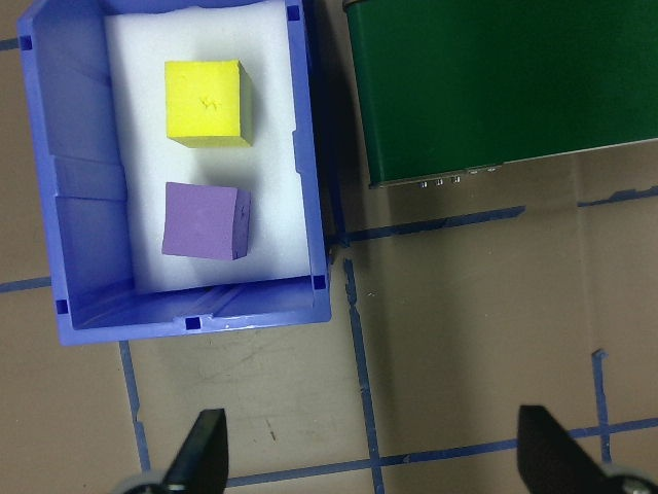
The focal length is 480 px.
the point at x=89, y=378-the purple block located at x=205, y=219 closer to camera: the purple block located at x=205, y=219
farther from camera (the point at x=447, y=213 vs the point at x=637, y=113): the point at x=447, y=213
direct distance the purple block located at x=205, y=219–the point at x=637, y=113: 37.2 cm
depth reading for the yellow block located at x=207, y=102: 38.3 cm
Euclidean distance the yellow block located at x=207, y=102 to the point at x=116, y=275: 17.3 cm
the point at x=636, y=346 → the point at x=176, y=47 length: 53.9 cm
